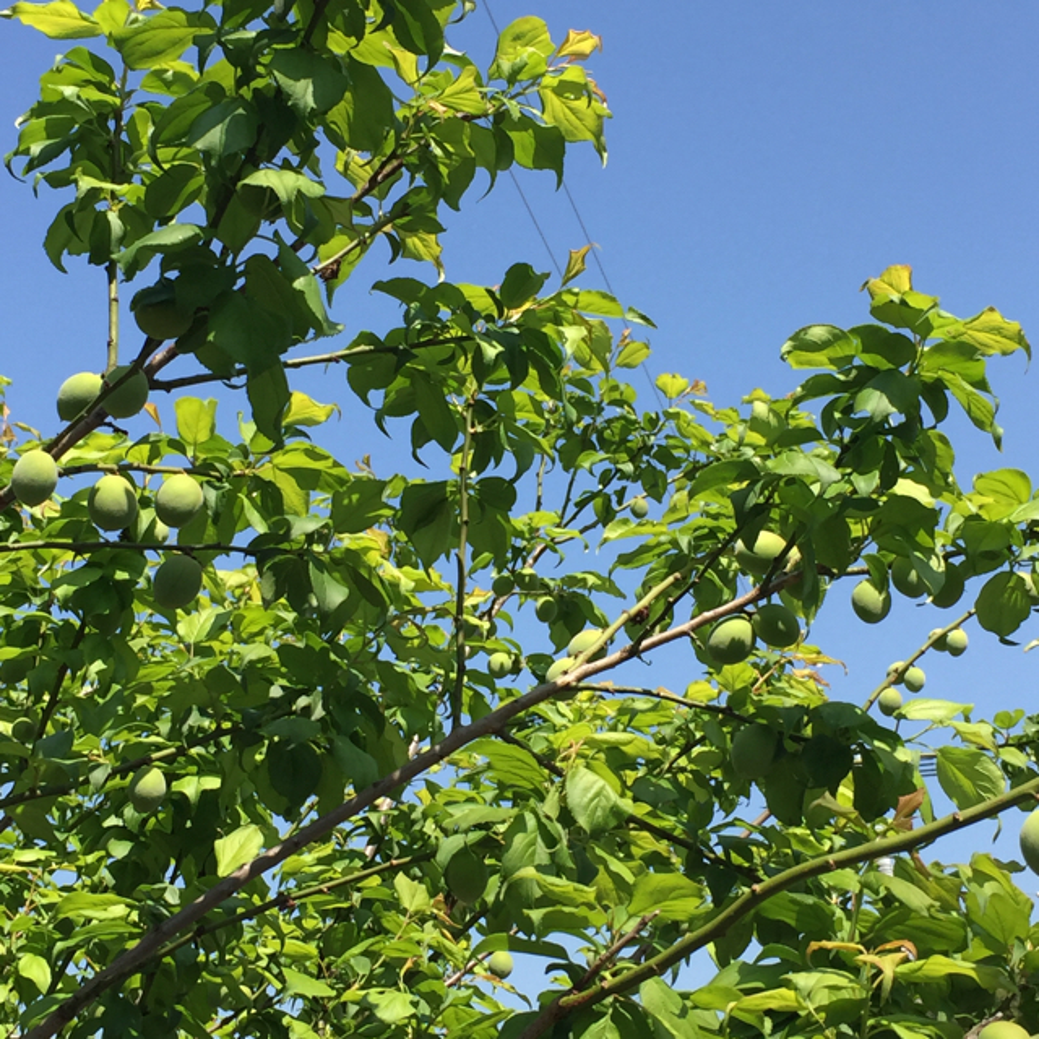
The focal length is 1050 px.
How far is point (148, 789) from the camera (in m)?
2.67
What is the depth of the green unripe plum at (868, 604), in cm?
266.4
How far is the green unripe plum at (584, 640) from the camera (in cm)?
355.2
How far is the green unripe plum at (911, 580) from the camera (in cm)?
238.7
